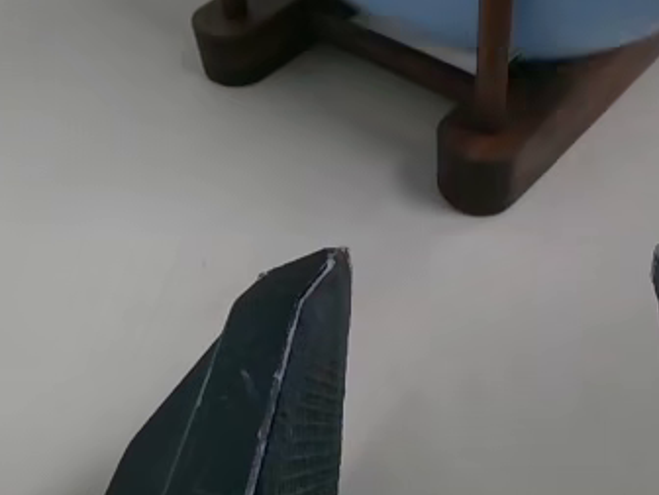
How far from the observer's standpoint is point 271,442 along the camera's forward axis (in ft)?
0.219

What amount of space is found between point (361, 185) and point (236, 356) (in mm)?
152

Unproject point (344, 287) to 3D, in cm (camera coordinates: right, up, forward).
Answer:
(0.2, -0.5, 10.0)

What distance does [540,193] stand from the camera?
0.703 ft

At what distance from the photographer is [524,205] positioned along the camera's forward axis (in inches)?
8.32

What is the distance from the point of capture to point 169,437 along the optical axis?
0.069 metres

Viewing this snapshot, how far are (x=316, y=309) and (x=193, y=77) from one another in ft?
0.645

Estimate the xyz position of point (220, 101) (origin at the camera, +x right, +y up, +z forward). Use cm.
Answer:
(-3.5, 4.7, 25.5)

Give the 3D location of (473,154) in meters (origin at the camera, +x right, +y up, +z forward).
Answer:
(0.038, 0.025, 0.201)

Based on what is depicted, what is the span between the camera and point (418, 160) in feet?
0.746

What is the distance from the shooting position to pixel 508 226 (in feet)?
0.677

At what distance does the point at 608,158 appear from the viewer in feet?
0.724

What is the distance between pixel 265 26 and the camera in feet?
0.829

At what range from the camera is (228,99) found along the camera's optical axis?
0.255 meters
